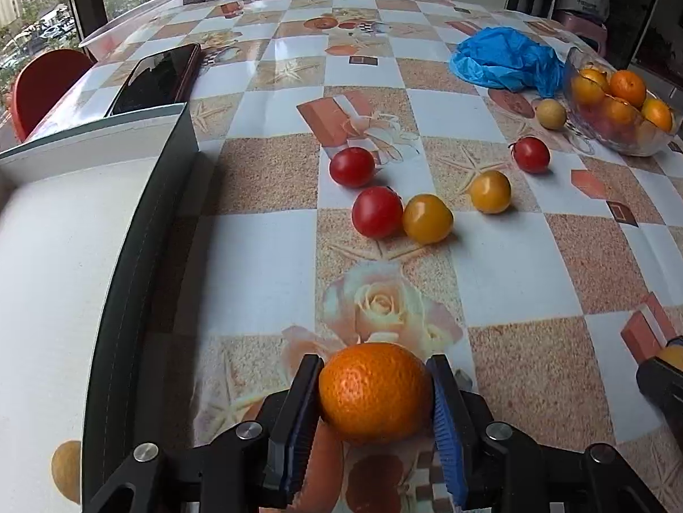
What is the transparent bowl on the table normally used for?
It is normally used for holding or serving food.

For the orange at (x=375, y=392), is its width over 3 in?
No

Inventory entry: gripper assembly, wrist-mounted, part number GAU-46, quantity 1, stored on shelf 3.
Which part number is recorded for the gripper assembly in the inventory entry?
The recorded part number is GAU-46.

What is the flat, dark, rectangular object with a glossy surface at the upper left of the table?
A mobile phone

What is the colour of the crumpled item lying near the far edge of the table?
Bright blue

